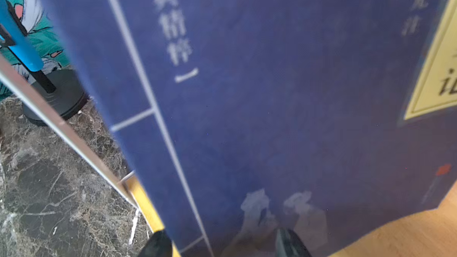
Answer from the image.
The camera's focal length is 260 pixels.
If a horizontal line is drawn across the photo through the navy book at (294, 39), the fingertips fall below it.
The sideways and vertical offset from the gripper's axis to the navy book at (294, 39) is 1.7 cm right and 7.3 cm up.
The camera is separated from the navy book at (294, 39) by 5.8 cm.
